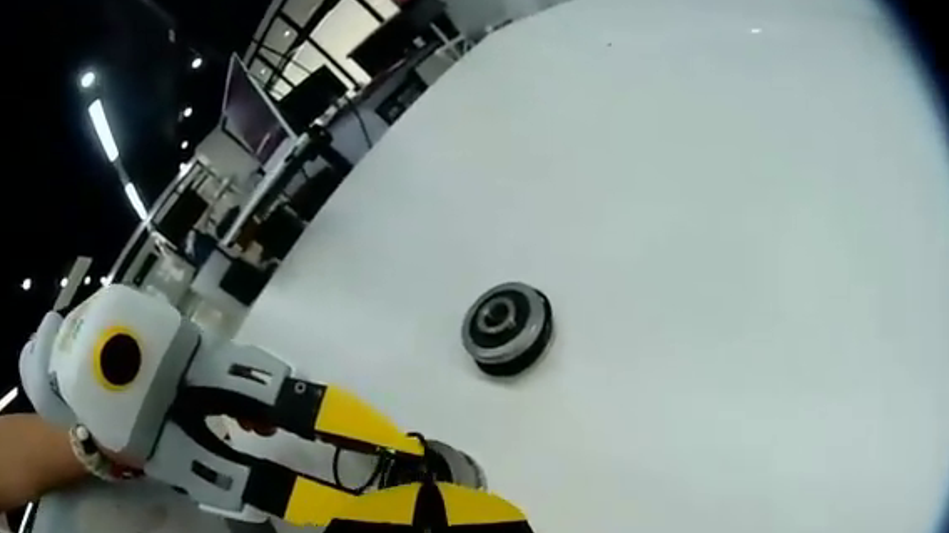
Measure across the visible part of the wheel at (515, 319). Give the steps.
Real size: about 4.4 cm
Endpoints: (474, 362), (542, 293)
Size in pixels = sqrt((542 - 474)^2 + (362 - 293)^2) = 97 px
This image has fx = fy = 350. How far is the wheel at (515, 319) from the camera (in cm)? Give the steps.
Depth = focal length * real size / size in pixels = 350 * 4.4 / 97 = 15.9 cm
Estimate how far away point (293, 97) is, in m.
2.084
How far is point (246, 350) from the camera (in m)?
0.154
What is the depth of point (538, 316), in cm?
14.8
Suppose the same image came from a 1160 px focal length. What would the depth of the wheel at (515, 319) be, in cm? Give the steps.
Depth = focal length * real size / size in pixels = 1160 * 4.4 / 97 = 52.6 cm
